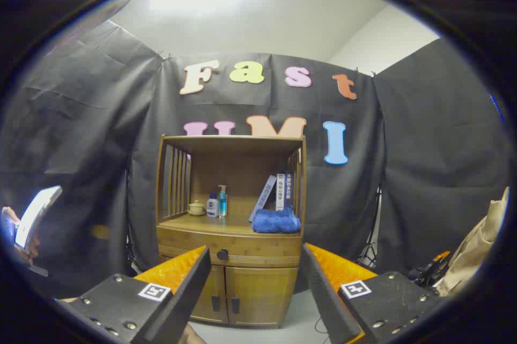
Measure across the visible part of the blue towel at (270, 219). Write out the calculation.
Actual size ≈ 16.4 cm
Edges: (253, 219), (299, 219)
Size in pixels = 299 - 253 = 46 px
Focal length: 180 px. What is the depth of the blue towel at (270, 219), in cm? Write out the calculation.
Distance = focal length * actual size / size in pixels = 180 * 16.4 / 46 = 64.2 cm
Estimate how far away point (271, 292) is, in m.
0.572
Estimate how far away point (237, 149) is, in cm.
83.1
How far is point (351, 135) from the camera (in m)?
1.008
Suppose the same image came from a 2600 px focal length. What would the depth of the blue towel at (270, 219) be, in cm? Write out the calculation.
Distance = focal length * actual size / size in pixels = 2600 * 16.4 / 46 = 927.0 cm
